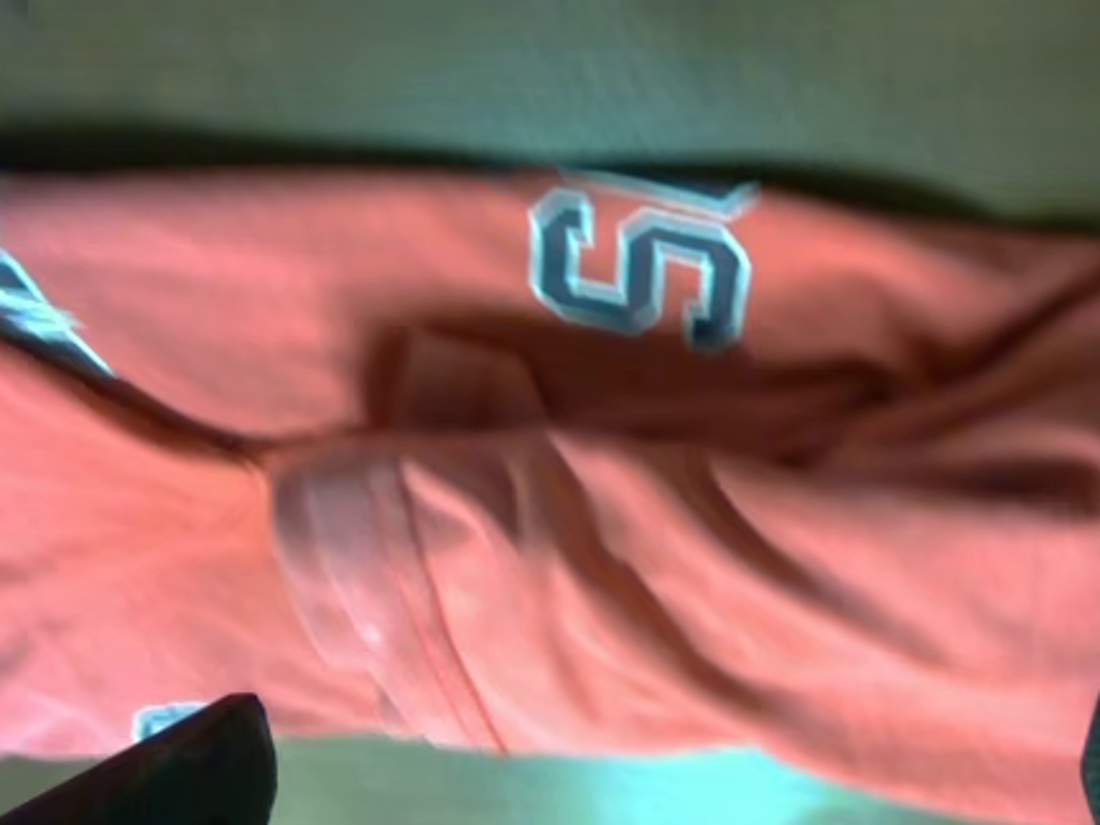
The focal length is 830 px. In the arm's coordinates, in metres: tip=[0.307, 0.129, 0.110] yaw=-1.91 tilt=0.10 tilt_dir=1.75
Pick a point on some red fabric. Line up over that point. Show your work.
Red fabric: at (558, 538)
Going straight down, the gripper lands at: (719, 373)
Offset right in the picture ≈ -0.032 m
Offset up in the picture ≈ -0.024 m
Picture right, in the arm's axes = (cos(yaw), sin(yaw)) = (cos(-1.91), sin(-1.91)) = (-0.333, -0.943)
Picture up, in the arm's axes = (-sin(yaw), cos(yaw)) = (0.943, -0.333)
Move = offset right × picture right + offset up × picture up = -0.032 × (-0.333, -0.943) + (-0.024) × (0.943, -0.333) = (-0.012, 0.038) m
New position = tip + move = (0.307, 0.129) + (-0.012, 0.038) = (0.295, 0.167) m
Length of the move = √((-0.012)² + 0.038²) = 0.040 m
Lined up before the move (within 0.02 m)? 0.040 ≥ 0.02, so no
